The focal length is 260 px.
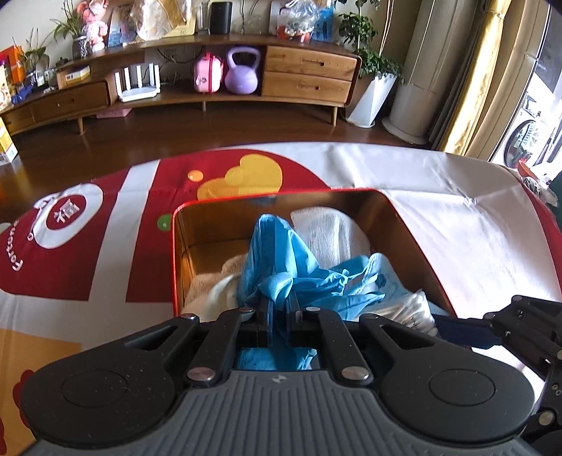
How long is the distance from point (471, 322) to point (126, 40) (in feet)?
5.847

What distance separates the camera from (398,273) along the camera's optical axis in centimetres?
21.0

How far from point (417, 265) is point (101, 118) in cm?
184.2

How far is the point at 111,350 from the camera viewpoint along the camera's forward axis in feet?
0.197

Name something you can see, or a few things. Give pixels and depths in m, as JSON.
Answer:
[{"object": "crumpled blue rubber glove", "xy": [281, 253], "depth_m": 0.163}]

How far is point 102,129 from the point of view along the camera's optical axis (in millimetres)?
1235

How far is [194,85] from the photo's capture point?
120.4 centimetres

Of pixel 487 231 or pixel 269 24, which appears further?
pixel 269 24

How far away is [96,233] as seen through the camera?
0.227 meters

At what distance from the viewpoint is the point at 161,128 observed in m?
1.269

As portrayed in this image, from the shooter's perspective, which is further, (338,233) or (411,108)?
(411,108)

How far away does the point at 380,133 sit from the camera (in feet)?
5.106

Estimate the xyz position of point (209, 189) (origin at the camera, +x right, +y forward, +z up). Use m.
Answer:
(-0.078, 0.288, 0.050)

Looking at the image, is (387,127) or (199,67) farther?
(387,127)

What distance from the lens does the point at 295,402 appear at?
0.050 meters

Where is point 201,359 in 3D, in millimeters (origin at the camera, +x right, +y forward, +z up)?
(-21, 63, -34)

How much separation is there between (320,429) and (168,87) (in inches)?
66.34

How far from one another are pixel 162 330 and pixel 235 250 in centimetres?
15.0
